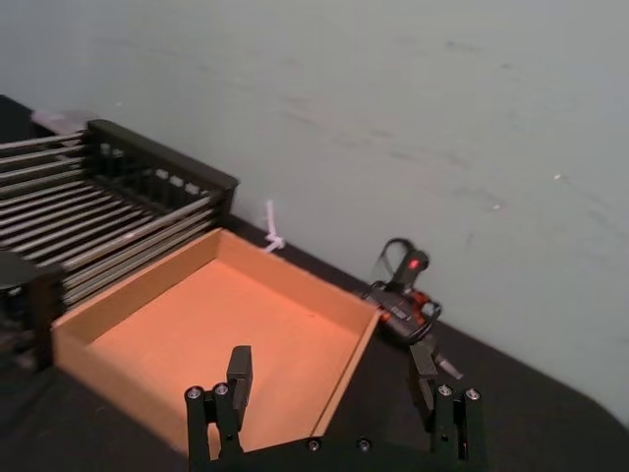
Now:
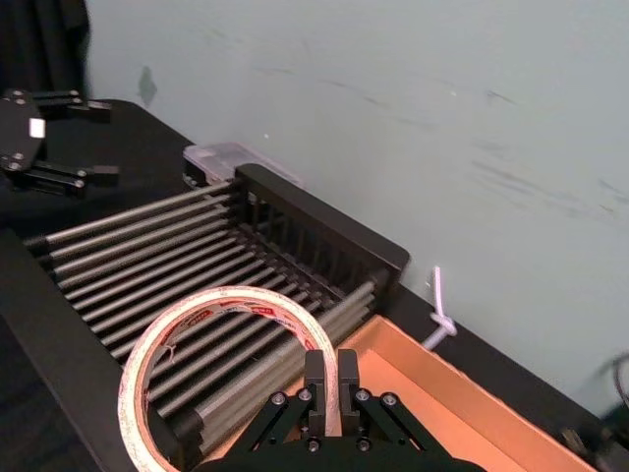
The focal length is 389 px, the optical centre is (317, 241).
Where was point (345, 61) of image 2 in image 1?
[181, 34]
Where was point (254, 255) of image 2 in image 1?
[109, 198]
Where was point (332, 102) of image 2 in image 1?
[174, 70]
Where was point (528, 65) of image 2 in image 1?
[308, 39]
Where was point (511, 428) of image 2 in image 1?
[313, 289]
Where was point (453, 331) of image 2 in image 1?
[282, 245]
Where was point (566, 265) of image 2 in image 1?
[349, 183]
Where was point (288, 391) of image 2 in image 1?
[140, 272]
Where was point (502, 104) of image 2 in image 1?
[297, 68]
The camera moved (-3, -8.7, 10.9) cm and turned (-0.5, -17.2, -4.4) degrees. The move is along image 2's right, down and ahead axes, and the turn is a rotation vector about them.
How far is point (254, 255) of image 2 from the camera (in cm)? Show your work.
In image 1: (109, 198)
Lens distortion: small
Corrected for the turn = (109, 198) rotated by (0.5, 17.2, 4.4) degrees = (245, 189)
Disparity in y = 189 - 255 = -66 px
Pixels from centre = 189 - 241 = -52 px
Depth = (focal length * move down - pixels from centre * move ahead) / disparity = (389 * (-8.7) - (-52) * 10.9) / (-66) = (-3384.3 - (-566.8)) / (-66) = -2817.5 / (-66) = 42.7 cm
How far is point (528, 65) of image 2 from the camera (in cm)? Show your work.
In image 1: (308, 39)
Lens distortion: small
Corrected for the turn = (308, 39) rotated by (0.5, 17.2, 4.4) degrees = (445, 30)
Disparity in x = 445 - 528 = -83 px
Pixels from centre = 445 - 317 = 128 px
Depth = (focal length * move right - pixels from centre * move ahead) / disparity = (389 * (-3) - 128 * 10.9) / (-83) = (-1167 - 1395.2) / (-83) = -2562.2 / (-83) = 30.9 cm
